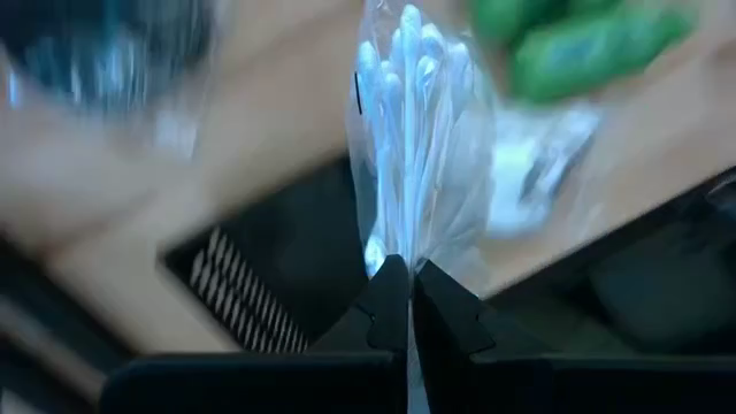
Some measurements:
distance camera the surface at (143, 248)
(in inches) 9.1 inches
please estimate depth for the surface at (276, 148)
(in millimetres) 219 millimetres
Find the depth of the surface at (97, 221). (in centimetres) 21.8 centimetres
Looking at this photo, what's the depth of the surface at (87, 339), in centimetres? 23.5 centimetres
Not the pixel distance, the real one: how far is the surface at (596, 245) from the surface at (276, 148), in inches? 9.8 inches
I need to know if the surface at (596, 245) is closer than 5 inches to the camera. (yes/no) no
